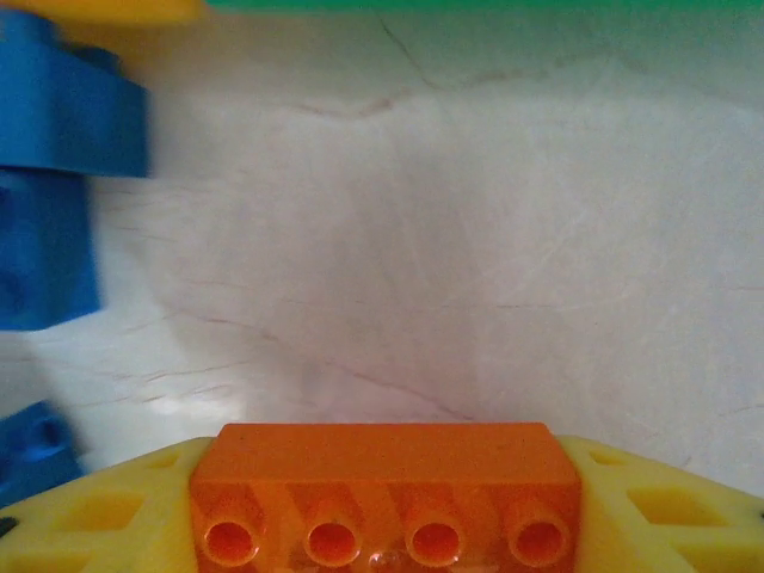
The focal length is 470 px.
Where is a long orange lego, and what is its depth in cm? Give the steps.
Pixel: (410, 496)
Endpoints: (191, 498), (580, 498)
Size in pixels = 580 - 191 = 389 px
Physical size ≈ 6.1 cm
Distance = focal length * physical size / size in pixels = 470 * 6.1 / 389 = 7.4 cm
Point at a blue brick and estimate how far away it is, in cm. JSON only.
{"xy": [73, 116], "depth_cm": 8.0}
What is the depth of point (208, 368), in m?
0.11
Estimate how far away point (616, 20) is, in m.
0.09
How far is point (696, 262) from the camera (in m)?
0.10
